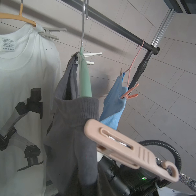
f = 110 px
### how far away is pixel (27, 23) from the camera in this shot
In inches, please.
10.0 in

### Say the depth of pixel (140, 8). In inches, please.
25.7 in

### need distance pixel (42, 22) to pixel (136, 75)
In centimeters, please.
45.8 cm

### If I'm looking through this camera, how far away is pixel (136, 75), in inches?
22.2 in

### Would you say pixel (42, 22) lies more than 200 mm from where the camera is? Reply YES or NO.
YES

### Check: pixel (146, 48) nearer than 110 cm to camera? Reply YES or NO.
YES

